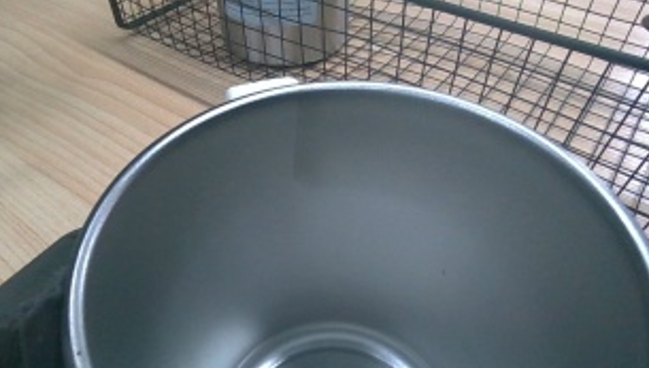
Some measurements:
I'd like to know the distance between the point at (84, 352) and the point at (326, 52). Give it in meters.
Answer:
Approximately 0.274 meters.
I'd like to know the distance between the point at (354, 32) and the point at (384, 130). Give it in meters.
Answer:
Approximately 0.259 meters.
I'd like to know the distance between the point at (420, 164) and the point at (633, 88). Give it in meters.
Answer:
Approximately 0.257 meters.
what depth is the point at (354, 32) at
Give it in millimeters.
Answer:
337 millimeters, roughly.
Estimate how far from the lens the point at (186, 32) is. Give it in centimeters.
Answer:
The camera is 34.0 centimeters from the point at (186, 32).
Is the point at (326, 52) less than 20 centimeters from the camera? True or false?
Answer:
false
